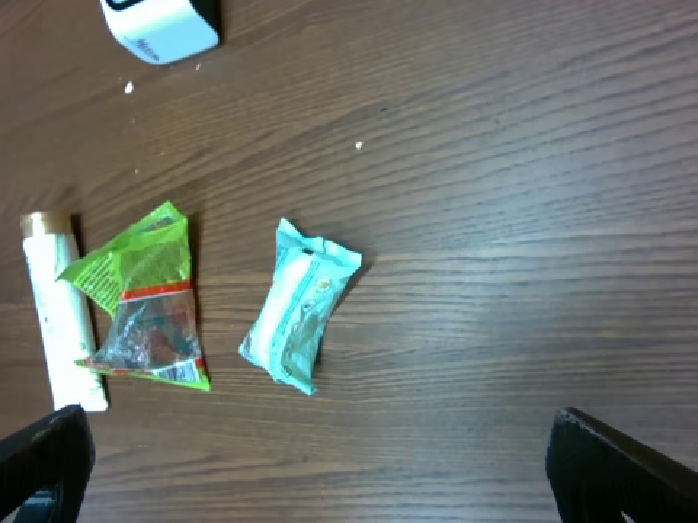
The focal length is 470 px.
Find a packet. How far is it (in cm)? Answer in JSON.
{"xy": [316, 266], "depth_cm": 35.4}
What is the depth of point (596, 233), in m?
0.306
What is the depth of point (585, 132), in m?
0.310
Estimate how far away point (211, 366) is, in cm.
43.6
